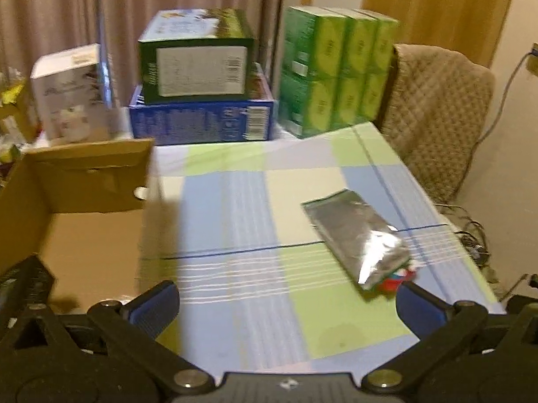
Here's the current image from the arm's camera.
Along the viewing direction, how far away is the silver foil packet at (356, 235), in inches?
About 17.3 in.

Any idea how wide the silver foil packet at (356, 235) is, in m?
Around 0.085 m across.

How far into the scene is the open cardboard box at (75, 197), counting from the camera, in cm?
43.6 cm.

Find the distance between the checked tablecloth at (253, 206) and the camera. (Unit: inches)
20.8 in.

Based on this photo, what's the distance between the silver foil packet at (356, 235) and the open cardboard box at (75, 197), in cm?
I get 42.5 cm.

